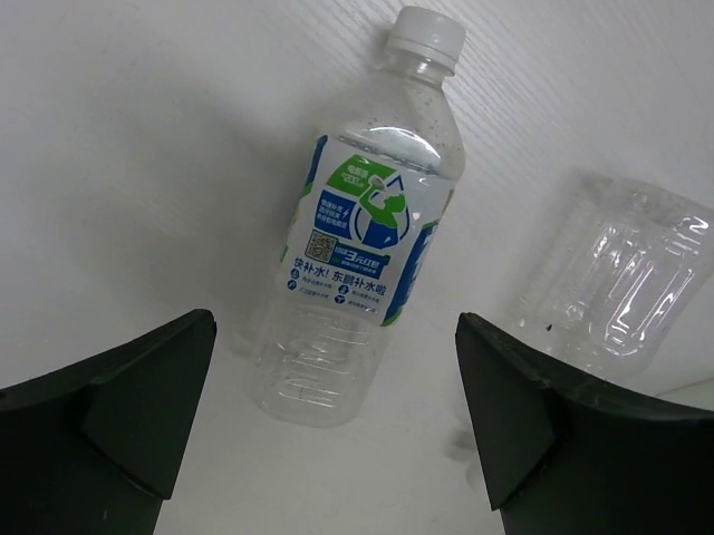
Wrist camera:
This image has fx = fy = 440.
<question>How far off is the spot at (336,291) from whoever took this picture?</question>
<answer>18.8 centimeters</answer>
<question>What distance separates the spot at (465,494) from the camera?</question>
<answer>33.4 centimeters</answer>
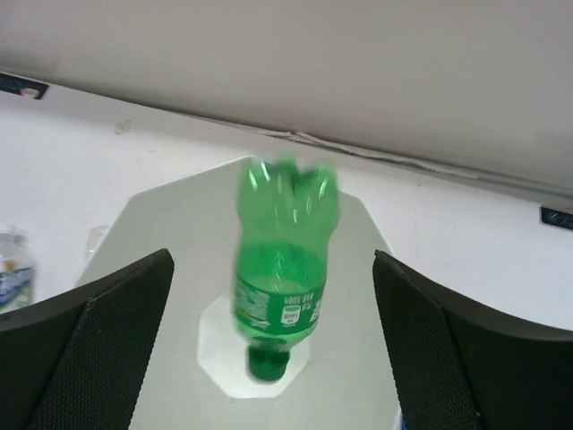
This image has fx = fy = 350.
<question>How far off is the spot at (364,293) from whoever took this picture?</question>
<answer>29.1 centimeters</answer>
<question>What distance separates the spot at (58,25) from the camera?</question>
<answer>48.1 centimeters</answer>
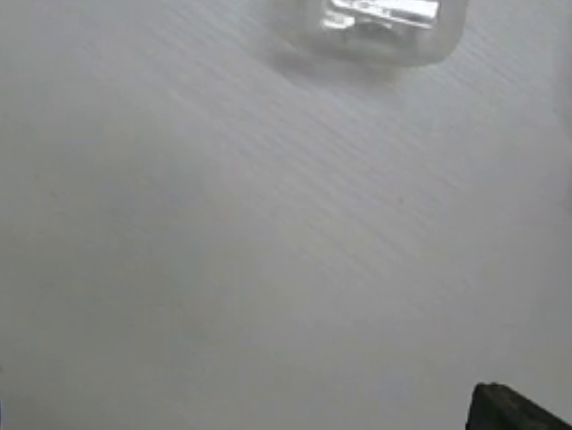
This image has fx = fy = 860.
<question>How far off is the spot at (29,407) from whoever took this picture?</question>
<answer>38.1 centimeters</answer>
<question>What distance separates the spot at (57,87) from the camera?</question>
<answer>37.4 centimeters</answer>
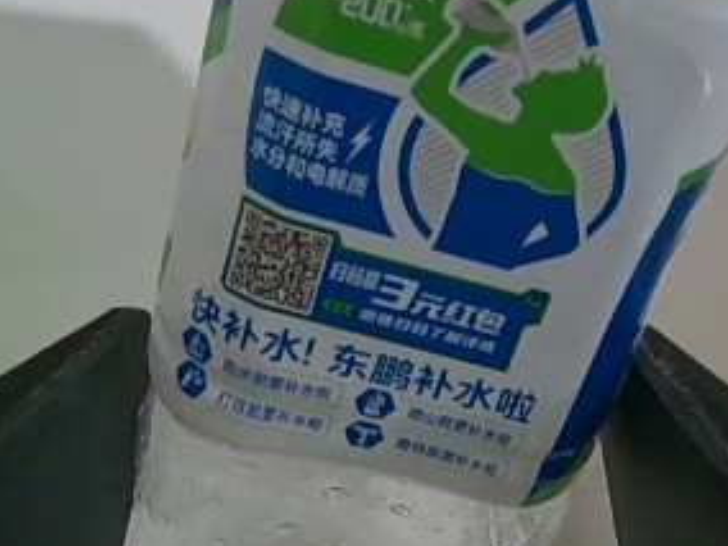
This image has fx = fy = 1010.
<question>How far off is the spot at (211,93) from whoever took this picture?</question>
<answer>10.4 centimeters</answer>
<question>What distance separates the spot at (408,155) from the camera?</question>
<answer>9.9 centimeters</answer>
